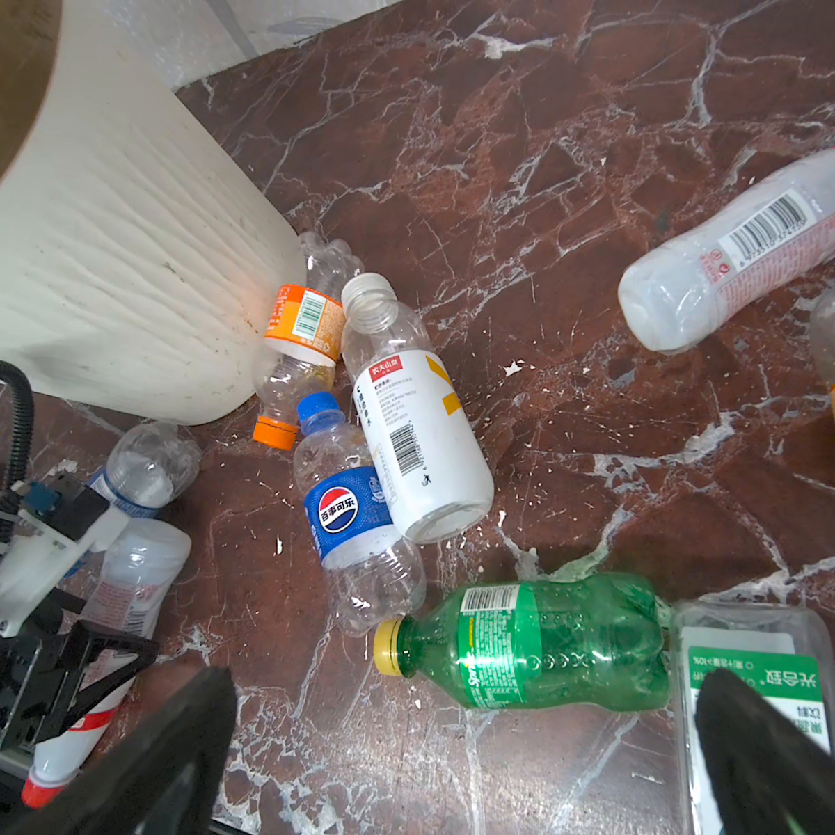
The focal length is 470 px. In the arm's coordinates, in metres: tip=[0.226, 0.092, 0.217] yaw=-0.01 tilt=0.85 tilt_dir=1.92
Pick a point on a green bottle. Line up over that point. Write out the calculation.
Green bottle: pixel (538, 635)
Spot straight below the gripper: (578, 628)
Error right in the image ≈ -0.020 m
Error up in the image ≈ -0.004 m
Image right, in the arm's axes = (cos(yaw), sin(yaw)) = (cos(-0.01), sin(-0.01)) = (1.000, -0.010)
Image up, in the arm's axes = (-sin(yaw), cos(yaw)) = (0.010, 1.000)
Move = error right × image right + error up × image up = -0.020 × (1.000, -0.010) + (-0.004) × (0.010, 1.000) = (-0.020, -0.004) m
Goal = tip + move = (0.226, 0.092) + (-0.020, -0.004) = (0.206, 0.088) m
Length of the move = √((-0.020)² + (-0.004)²) = 0.02040 m
Lined up before moving (within 0.02 m)? 0.02040 ≥ 0.02, so no
